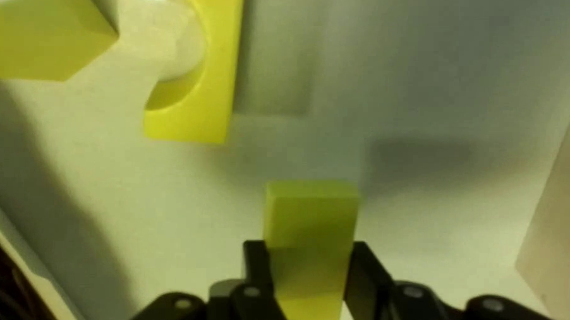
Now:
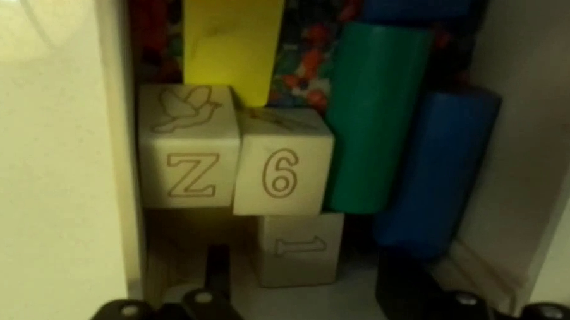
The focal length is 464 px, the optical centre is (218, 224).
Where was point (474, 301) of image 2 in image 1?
on the gripper
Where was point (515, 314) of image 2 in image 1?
on the gripper
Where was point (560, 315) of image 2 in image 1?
on the gripper
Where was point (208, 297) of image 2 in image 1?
on the gripper
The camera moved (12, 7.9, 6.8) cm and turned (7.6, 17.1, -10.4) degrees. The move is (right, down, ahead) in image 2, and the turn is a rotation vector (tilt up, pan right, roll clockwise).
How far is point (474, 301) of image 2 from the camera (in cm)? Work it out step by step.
Match in image 1: it moves with the camera, so can't triangulate
Depth: about 12.2 cm
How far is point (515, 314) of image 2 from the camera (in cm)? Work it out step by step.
Match in image 1: it moves with the camera, so can't triangulate
Depth: about 14.9 cm
